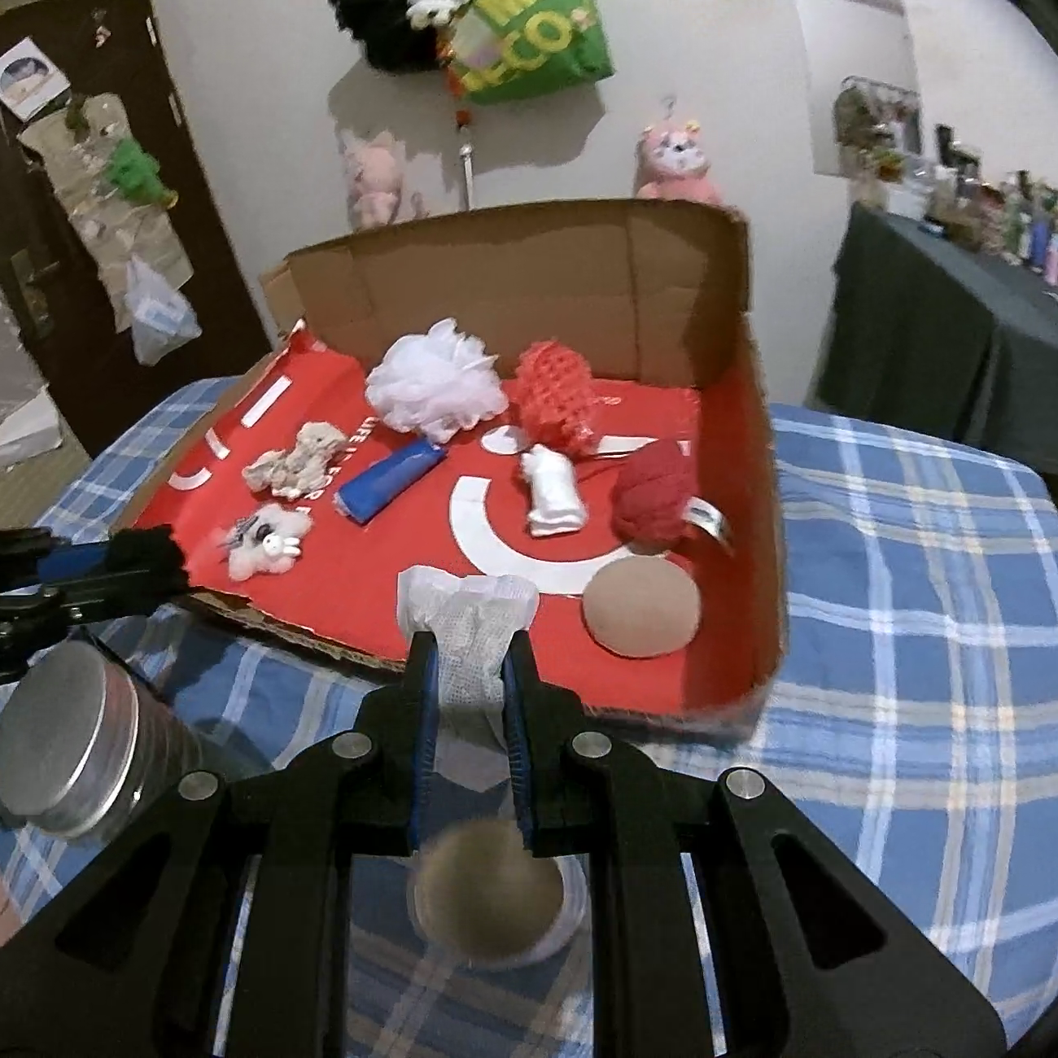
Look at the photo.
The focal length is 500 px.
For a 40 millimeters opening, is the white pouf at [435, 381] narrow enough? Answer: No
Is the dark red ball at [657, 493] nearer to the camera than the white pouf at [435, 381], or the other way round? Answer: Depth-wise, of the white pouf at [435, 381] and the dark red ball at [657, 493], the nearer is the dark red ball.
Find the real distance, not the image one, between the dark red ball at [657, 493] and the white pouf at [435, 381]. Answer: The distance separating the dark red ball at [657, 493] and the white pouf at [435, 381] is roughly 155 millimeters.
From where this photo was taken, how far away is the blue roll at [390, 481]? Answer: The distance between the lens and the blue roll at [390, 481] is 305 millimeters.
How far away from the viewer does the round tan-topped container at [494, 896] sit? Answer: Relative to the camera, the round tan-topped container at [494, 896] sits at a depth of 91 millimeters.
